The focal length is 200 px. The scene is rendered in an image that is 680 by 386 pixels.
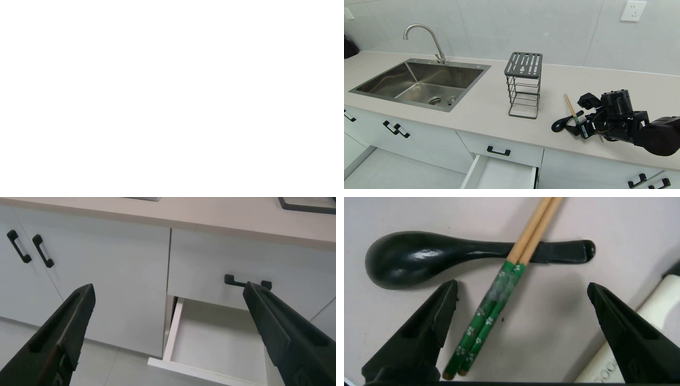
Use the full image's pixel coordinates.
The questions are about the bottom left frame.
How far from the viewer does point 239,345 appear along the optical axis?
0.668m

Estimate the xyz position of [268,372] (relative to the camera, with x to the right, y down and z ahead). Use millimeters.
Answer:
(296, 240, 606)

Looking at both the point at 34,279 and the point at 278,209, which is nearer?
the point at 278,209

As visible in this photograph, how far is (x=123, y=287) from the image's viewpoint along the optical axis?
60.0 centimetres

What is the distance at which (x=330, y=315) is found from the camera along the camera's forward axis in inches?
21.34

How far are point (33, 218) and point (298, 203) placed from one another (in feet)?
2.041

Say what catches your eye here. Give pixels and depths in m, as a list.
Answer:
- open drawer (218, 340): 0.674 m

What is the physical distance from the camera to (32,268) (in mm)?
653

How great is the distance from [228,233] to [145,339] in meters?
0.514

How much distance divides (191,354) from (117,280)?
32.0 cm

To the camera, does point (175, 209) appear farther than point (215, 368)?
No

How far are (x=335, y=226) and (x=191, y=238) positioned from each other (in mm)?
269

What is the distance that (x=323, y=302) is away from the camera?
47.7cm

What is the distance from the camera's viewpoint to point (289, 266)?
42.9 cm

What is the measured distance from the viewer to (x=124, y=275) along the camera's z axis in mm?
562

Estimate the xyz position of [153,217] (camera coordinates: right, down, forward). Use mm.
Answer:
(-32, -152, 422)

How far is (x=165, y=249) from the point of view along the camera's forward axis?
469 mm

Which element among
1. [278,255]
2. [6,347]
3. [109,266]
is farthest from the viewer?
[6,347]
